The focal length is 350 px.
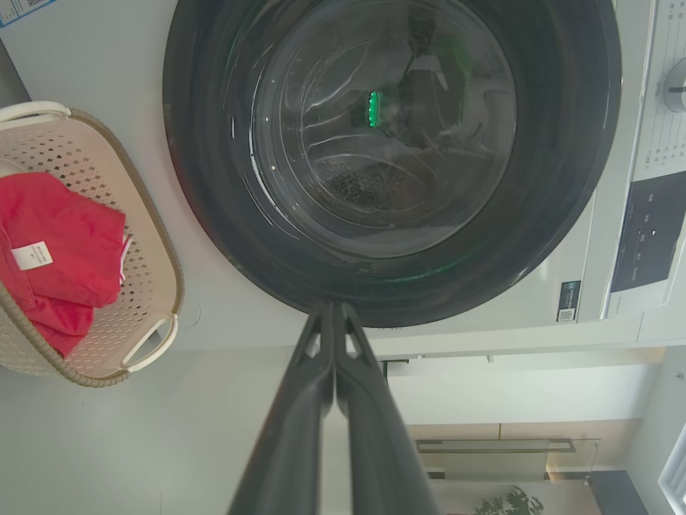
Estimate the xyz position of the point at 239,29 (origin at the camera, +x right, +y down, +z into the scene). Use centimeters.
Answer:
(-11.3, -24.9, 37.9)

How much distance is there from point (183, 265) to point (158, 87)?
0.826 ft

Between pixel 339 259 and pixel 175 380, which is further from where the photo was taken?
pixel 175 380

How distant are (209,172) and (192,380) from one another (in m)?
0.618

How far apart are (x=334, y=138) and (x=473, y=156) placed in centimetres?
18.1

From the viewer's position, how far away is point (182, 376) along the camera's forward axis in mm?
796

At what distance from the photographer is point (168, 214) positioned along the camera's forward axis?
495 millimetres

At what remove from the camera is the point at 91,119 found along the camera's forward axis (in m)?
0.391

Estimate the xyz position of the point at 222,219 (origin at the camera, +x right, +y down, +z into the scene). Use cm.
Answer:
(-15.7, -5.0, 45.1)

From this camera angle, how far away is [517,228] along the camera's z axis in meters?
0.427

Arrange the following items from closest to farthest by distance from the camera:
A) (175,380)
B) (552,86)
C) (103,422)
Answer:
(552,86) → (103,422) → (175,380)

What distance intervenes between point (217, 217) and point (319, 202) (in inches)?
5.60

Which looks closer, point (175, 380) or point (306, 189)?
point (306, 189)

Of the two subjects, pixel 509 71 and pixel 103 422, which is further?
pixel 103 422

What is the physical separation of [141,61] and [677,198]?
2.265ft

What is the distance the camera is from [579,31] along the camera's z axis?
33.6cm

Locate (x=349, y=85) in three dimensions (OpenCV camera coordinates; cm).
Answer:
(0.8, -22.2, 45.7)

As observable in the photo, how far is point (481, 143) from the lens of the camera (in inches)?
16.85

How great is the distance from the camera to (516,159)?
1.358ft

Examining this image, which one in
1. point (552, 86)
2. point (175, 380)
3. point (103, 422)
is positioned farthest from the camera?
point (175, 380)

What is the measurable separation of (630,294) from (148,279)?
2.299 ft

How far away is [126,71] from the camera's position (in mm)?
410

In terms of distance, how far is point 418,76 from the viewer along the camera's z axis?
1.432 feet
